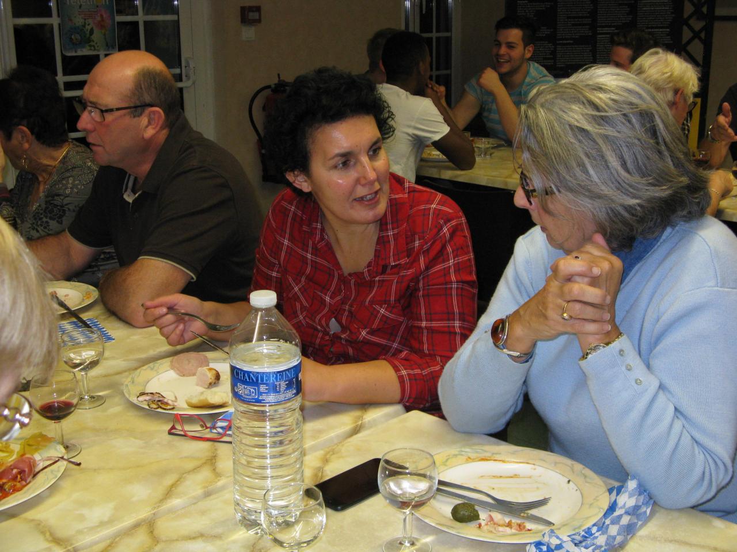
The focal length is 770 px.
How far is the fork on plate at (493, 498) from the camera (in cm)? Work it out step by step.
Edge pixels: (438, 486), (546, 504)
Actual size ≈ 16.9 cm
Apparent size = √((546 − 438)² + (504 − 486)²) = 109 px
Depth = focal length × actual size ÷ apparent size = 770 × 16.9 ÷ 109 = 119.4 cm
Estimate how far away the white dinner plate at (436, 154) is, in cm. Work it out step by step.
Edge pixels: (422, 152), (448, 160)
Actual size ≈ 16.6 cm
Apparent size = √((448 − 422)² + (160 − 152)²) = 27 px
Depth = focal length × actual size ÷ apparent size = 770 × 16.6 ÷ 27 = 473.4 cm
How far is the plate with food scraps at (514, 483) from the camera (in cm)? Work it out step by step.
Edge pixels: (437, 468), (609, 500)
Actual size ≈ 28.1 cm
Apparent size = √((609 − 437)² + (500 − 468)²) = 175 px
Depth = focal length × actual size ÷ apparent size = 770 × 28.1 ÷ 175 = 123.6 cm
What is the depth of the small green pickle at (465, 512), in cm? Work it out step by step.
Edge pixels: (450, 513), (479, 513)
Actual size ≈ 4.3 cm
Apparent size = 479 − 450 = 29 px
Depth = focal length × actual size ÷ apparent size = 770 × 4.3 ÷ 29 = 114.2 cm
